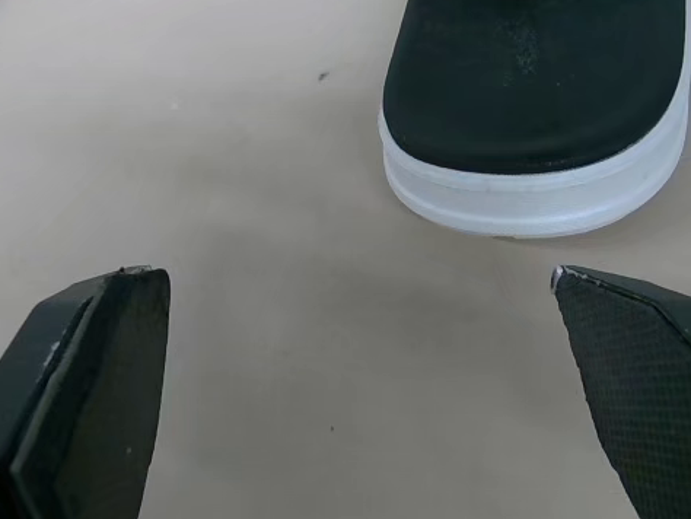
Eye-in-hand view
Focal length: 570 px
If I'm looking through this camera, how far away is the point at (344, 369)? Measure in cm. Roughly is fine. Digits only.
13
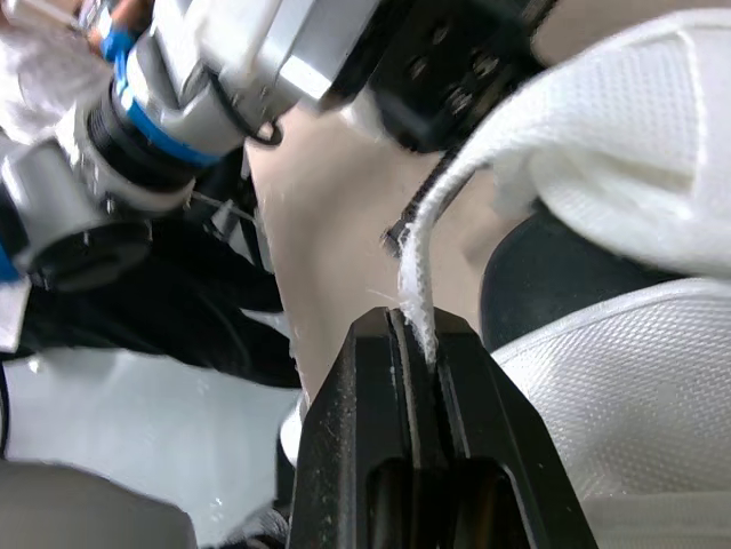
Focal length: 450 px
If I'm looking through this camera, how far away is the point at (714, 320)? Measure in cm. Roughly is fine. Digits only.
10
